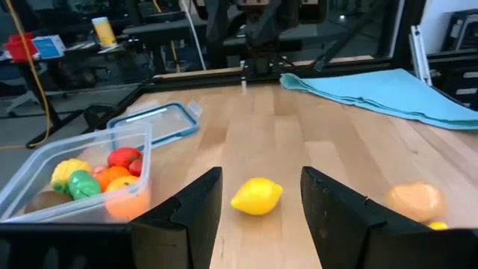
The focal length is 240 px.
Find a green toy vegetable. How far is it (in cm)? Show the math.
Position in the image: (84, 185)
Endpoints: (69, 188), (95, 179)
Span in pixels = sqrt((95 - 69)**2 + (188 - 179)**2) = 28 px
Physical span ~ 3.5 cm
Distance from the camera = focal length * physical span / span in pixels = 240 * 3.5 / 28 = 30.0 cm
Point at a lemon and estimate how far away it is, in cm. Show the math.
Position in the image: (255, 200)
Endpoints: (240, 188), (275, 205)
Span in pixels = sqrt((275 - 240)**2 + (205 - 188)**2) = 39 px
Physical span ~ 4.6 cm
Distance from the camera = focal length * physical span / span in pixels = 240 * 4.6 / 39 = 28.3 cm
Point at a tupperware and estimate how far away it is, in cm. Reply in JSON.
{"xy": [88, 146], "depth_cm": 39.5}
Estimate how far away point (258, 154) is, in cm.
39.9
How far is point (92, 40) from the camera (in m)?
2.009
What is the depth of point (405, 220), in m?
0.062
